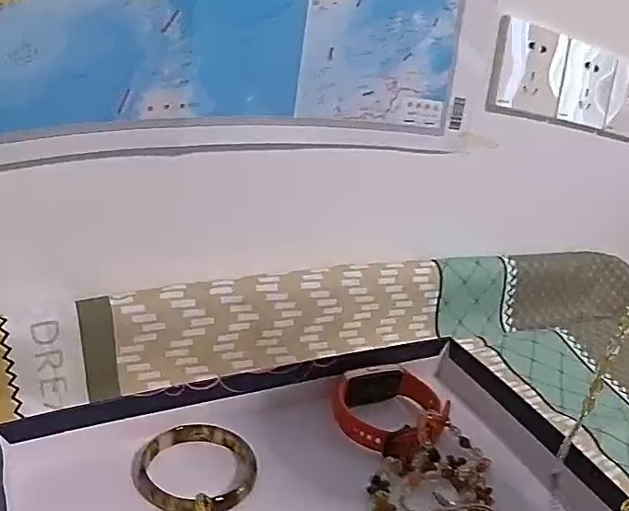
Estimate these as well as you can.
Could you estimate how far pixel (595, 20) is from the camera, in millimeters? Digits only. 486
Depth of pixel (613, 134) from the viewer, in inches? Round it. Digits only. 22
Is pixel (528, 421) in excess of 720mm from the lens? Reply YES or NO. NO
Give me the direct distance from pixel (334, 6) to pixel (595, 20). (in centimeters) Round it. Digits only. 29
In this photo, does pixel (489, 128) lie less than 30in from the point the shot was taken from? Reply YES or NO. YES
